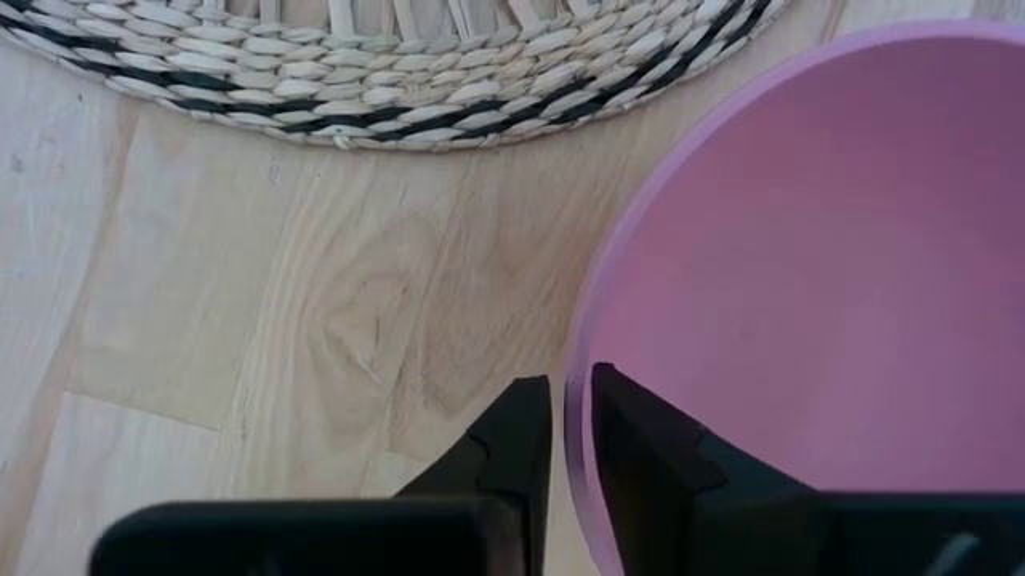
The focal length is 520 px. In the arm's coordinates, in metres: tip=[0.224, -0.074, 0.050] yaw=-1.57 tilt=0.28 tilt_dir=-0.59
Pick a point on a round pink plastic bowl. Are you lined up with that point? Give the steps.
Round pink plastic bowl: at (806, 293)
Spot straight below the gripper: (519, 332)
Error right in the picture ~ 0.080 m
Error up in the picture ~ 0.014 m
Picture right, in the arm's axes = (cos(yaw), sin(yaw)) = (cos(-1.57), sin(-1.57)) = (0.001, -1.000)
Picture up, in the arm's axes = (-sin(yaw), cos(yaw)) = (1.000, 0.001)
Move = error right * picture right + error up * picture up = 0.080 * (0.001, -1.000) + 0.014 * (1.000, 0.001) = (0.014, -0.080) m
New position = tip + move = (0.224, -0.074) + (0.014, -0.080) = (0.238, -0.154) m
Length of the move = sqrt(0.014**2 + (-0.080)**2) = 0.081 m
Lined up (within 0.02 m)? 0.081 >= 0.02, so no
